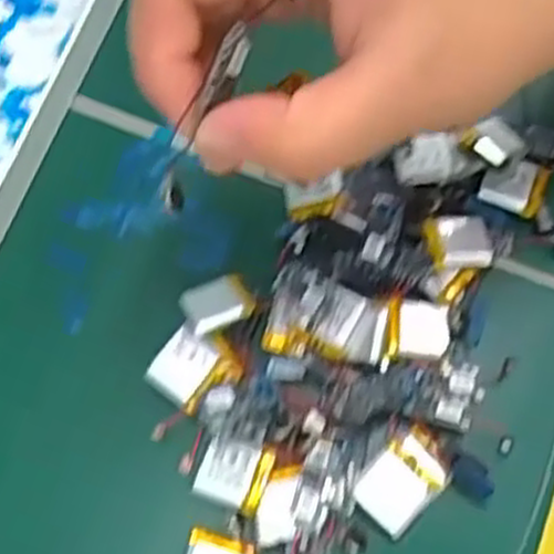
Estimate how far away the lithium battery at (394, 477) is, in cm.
28.2
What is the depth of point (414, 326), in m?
0.298
